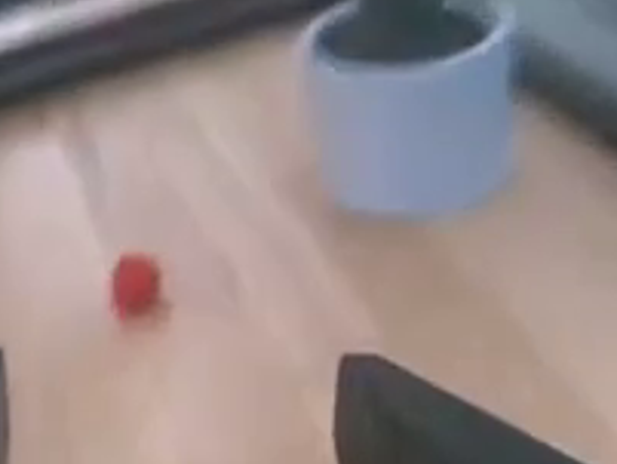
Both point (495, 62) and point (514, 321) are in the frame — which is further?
point (495, 62)

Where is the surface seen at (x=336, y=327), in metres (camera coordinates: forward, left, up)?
(0.432, -0.009, -0.040)

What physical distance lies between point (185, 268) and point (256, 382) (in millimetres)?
94

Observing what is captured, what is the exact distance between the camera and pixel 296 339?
427mm

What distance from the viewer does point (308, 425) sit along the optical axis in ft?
1.26

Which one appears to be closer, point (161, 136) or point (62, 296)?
point (62, 296)

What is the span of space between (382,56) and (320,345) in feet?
0.47

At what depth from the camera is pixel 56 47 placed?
68.8 cm

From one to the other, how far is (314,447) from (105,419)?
8.6 cm

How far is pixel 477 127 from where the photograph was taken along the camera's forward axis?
473 millimetres

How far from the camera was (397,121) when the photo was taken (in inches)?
18.07

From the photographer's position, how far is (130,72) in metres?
0.69

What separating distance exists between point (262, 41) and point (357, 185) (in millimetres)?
255

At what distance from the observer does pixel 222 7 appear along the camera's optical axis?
699 mm

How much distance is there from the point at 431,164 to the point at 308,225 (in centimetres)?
6.7

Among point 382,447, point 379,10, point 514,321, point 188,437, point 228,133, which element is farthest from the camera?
point 228,133

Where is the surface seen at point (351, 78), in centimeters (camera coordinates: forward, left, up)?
(45.5, -1.6, 6.8)

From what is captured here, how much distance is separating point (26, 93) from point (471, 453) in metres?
0.62

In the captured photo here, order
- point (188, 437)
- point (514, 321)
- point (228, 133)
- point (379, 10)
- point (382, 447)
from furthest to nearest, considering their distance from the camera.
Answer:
point (228, 133) → point (379, 10) → point (514, 321) → point (188, 437) → point (382, 447)

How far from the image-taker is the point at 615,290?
434 mm

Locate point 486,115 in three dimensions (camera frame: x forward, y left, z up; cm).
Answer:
(47.3, -7.6, 5.2)

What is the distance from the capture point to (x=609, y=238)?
1.526 feet
